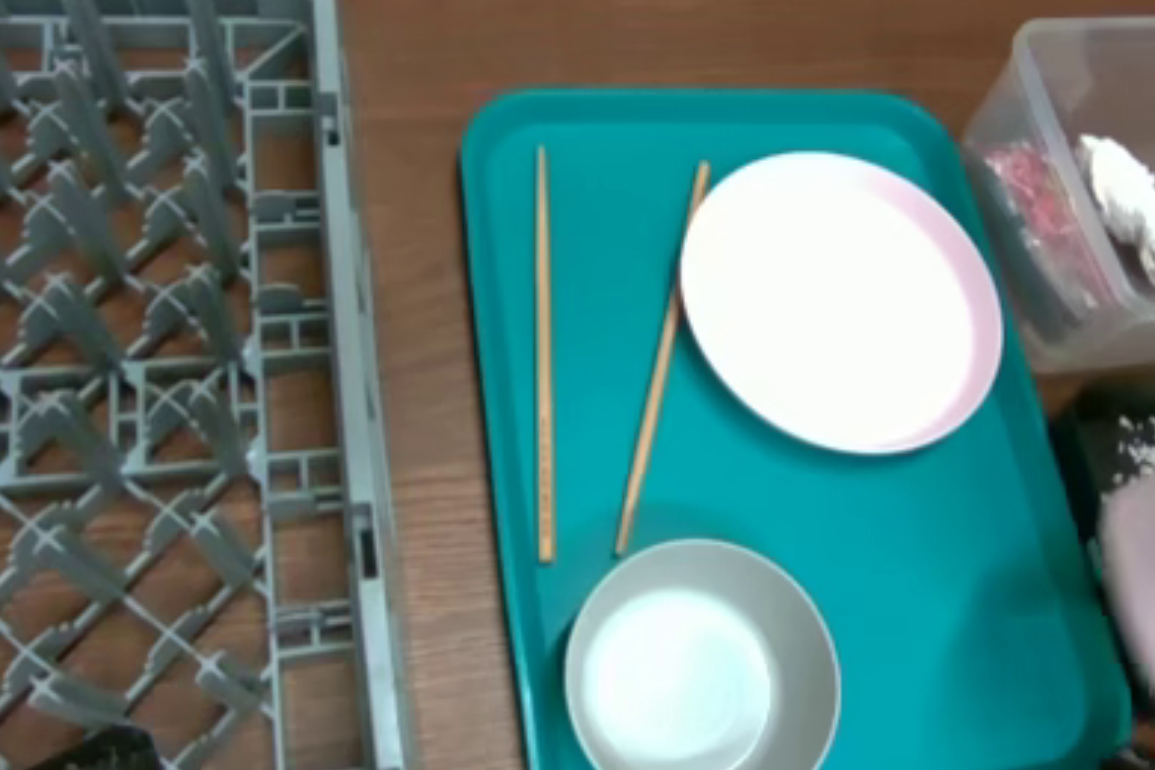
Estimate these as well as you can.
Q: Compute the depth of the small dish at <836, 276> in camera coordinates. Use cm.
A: approx. 54.8 centimeters
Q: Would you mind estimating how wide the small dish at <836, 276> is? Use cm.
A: approx. 18.5 centimeters
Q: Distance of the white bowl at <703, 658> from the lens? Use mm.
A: approx. 451 millimeters
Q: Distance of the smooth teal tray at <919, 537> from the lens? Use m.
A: approx. 0.505 meters
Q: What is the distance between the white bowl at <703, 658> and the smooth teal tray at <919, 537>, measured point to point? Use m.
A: approx. 0.139 meters
